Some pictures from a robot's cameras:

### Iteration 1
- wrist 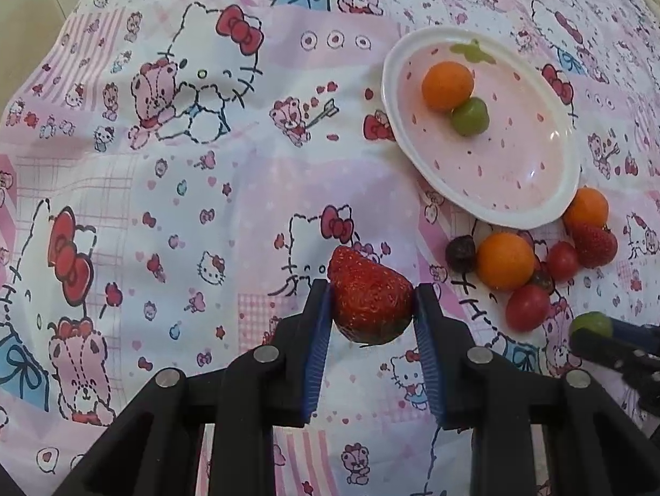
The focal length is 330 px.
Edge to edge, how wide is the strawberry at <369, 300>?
32 millimetres.

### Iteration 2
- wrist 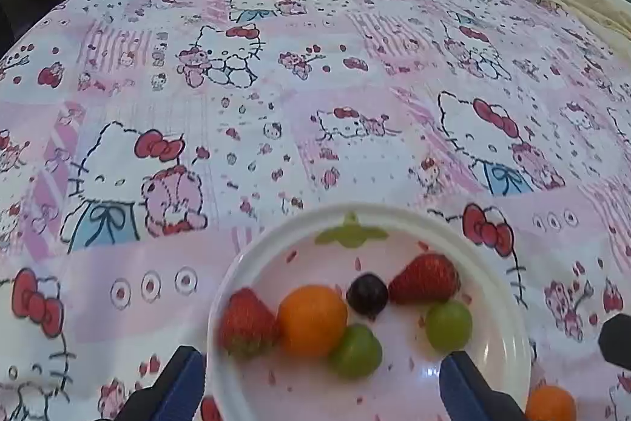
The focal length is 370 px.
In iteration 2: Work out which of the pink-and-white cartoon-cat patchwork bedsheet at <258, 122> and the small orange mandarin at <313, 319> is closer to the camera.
The small orange mandarin.
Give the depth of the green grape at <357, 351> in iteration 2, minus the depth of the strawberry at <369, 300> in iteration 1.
91 millimetres.
